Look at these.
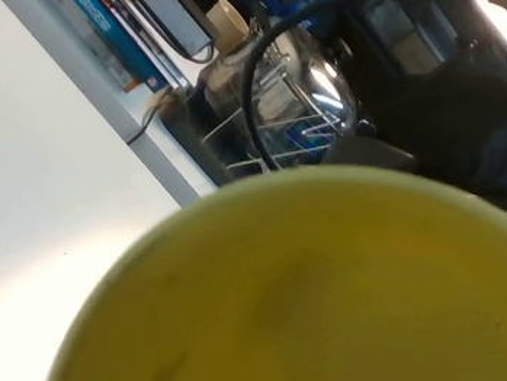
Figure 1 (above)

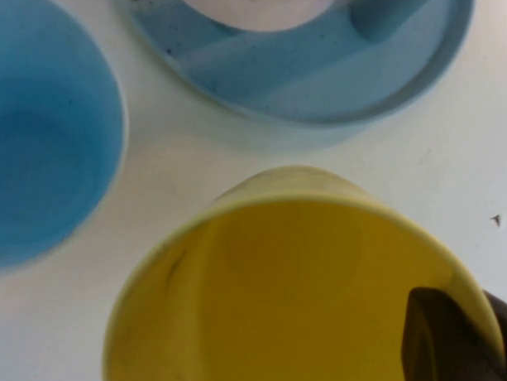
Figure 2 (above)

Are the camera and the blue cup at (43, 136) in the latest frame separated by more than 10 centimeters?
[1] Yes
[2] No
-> [1]
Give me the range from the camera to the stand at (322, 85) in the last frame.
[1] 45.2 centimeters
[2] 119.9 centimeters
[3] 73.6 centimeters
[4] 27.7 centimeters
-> [4]
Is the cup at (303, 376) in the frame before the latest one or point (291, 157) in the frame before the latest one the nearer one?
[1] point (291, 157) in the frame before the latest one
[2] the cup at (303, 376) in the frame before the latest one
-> [2]
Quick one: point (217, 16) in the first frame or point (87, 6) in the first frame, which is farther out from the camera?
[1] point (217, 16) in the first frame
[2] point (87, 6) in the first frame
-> [1]
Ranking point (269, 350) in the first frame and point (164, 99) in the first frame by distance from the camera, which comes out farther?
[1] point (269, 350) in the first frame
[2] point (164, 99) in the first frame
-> [2]
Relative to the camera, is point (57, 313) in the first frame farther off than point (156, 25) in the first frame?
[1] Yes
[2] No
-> [2]
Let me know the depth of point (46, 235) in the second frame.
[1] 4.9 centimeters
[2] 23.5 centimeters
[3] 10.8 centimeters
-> [2]
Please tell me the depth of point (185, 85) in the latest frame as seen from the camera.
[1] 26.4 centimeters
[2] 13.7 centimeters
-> [1]
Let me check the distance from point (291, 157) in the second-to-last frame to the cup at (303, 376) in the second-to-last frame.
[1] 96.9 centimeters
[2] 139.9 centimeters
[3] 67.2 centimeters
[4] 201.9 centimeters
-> [1]
